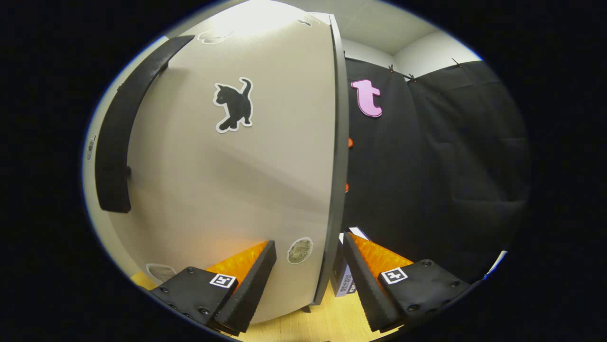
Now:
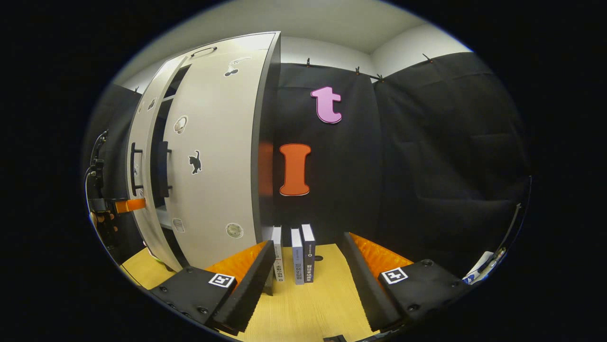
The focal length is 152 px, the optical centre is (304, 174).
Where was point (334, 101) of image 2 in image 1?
[374, 95]
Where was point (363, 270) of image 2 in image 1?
on the gripper
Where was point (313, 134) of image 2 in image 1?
[355, 126]
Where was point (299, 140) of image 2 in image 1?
hidden
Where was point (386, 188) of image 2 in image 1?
[421, 189]
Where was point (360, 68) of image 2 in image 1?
[393, 66]
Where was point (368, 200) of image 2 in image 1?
[404, 202]
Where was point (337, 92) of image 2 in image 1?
[376, 87]
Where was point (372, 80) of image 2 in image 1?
[406, 79]
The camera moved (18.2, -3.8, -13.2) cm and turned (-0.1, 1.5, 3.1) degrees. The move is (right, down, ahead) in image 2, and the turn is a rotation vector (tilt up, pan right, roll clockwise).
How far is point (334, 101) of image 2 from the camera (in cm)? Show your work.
Match in image 1: (374, 95)
Lens distortion: too large to triangulate
Estimated depth ≈ 91.1 cm
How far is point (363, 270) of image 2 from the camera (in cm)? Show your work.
Match in image 1: it moves with the camera, so can't triangulate
Estimated depth ≈ 7.7 cm
